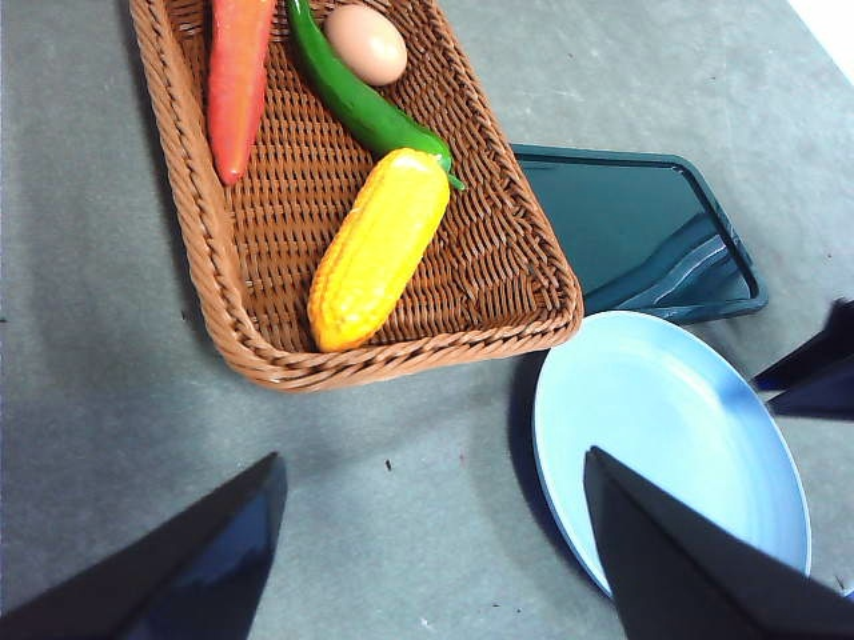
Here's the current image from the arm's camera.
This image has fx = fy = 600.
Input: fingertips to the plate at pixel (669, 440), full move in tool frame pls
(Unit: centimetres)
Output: right: 15.1, down: 14.3 and forward: 24.2
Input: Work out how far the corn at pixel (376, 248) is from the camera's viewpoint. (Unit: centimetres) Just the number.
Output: 30.4
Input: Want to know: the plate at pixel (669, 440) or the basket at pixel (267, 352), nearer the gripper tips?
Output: basket
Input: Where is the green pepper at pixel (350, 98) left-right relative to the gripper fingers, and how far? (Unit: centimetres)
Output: left: 5.5
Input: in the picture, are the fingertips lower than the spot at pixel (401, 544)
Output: no
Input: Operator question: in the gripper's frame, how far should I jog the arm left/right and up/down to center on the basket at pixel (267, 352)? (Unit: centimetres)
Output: left: 6.7 and down: 2.4
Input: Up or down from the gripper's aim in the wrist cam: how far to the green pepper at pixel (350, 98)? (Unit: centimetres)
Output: up: 6.9
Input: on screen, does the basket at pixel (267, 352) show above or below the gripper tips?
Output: above
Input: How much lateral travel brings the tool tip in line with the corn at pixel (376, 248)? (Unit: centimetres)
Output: left: 3.1
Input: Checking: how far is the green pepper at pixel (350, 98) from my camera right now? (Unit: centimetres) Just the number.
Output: 38.0
